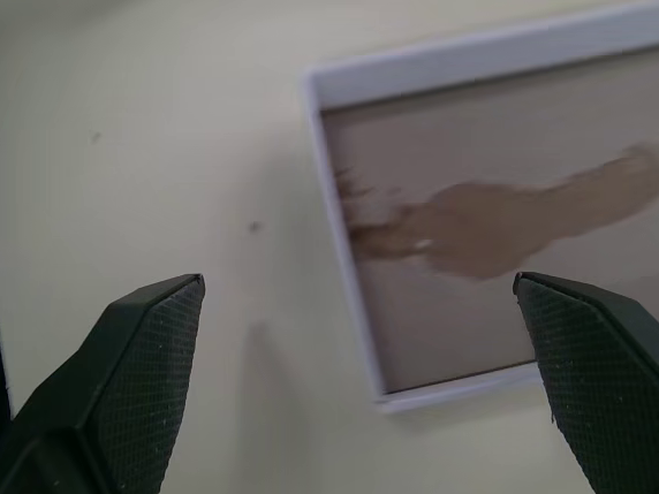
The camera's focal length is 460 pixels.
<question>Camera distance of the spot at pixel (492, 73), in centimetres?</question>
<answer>14.2</answer>
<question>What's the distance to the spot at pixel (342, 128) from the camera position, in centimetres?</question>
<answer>13.6</answer>
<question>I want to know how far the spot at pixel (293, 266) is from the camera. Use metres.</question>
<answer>0.122</answer>
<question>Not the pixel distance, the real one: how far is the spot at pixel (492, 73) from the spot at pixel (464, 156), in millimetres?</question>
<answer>30</answer>
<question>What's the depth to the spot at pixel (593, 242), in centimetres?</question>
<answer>12.9</answer>
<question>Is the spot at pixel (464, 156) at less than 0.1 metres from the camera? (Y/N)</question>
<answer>N</answer>
